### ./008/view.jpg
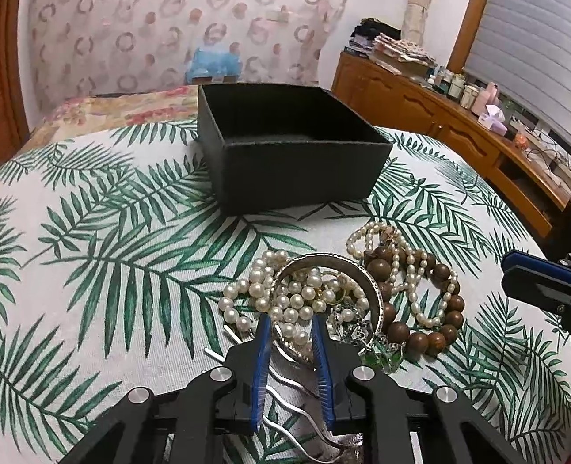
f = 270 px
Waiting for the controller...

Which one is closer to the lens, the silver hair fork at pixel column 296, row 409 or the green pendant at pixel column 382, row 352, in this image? The silver hair fork is closer to the camera.
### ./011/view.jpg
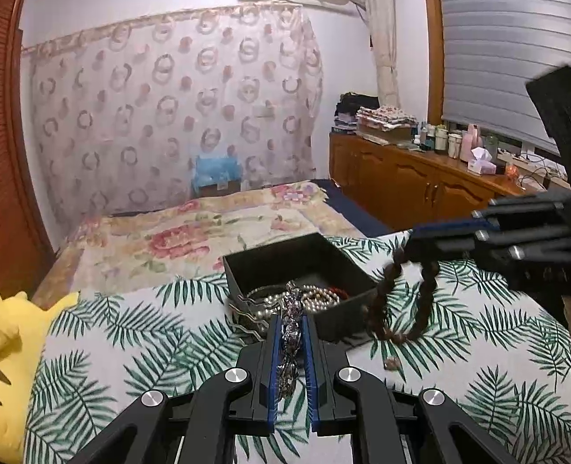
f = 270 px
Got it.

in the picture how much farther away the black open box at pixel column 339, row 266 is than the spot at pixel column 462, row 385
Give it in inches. Depth difference is 4.8 inches.
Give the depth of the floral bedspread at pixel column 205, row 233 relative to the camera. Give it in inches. The floral bedspread at pixel column 205, row 233 sits about 44.2 inches away.
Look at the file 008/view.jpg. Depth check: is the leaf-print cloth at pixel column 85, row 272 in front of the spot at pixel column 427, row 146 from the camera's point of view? Yes
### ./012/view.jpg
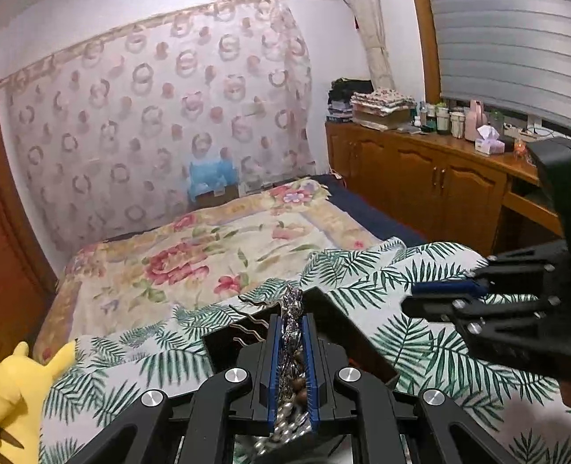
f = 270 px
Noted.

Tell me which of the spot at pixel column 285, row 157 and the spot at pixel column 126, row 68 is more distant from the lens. The spot at pixel column 285, row 157 sits farther back.
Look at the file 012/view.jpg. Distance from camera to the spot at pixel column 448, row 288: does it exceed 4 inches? Yes
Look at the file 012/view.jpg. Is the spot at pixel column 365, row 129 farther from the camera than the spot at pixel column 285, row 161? No
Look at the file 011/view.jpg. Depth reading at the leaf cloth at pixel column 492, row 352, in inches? Somewhere near 8.8 inches.
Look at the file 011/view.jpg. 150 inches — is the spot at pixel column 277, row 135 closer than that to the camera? Yes
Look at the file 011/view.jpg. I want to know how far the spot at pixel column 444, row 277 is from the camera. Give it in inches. 13.9 inches or so.
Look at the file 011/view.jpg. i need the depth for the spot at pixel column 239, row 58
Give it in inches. It's about 68.2 inches away.
